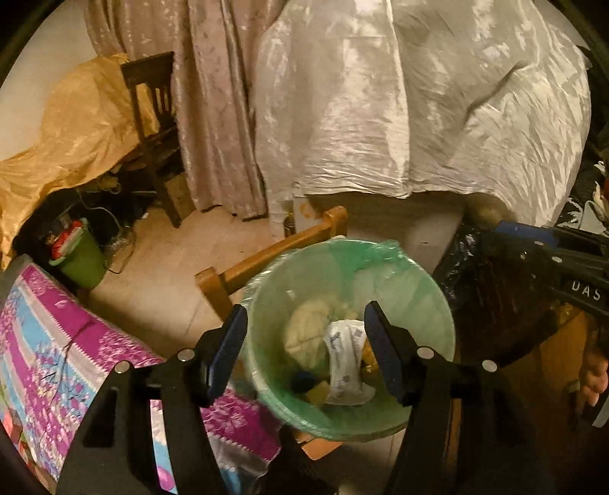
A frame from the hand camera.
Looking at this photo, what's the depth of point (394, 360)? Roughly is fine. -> 3 inches
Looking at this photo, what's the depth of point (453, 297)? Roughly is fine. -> 24 inches
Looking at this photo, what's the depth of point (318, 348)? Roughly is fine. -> 13 inches
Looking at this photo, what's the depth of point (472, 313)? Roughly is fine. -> 26 inches
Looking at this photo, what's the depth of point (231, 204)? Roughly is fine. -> 48 inches
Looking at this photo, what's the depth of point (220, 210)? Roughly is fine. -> 52 inches
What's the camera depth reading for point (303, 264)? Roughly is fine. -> 13 inches
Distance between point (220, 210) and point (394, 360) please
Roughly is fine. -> 55 inches
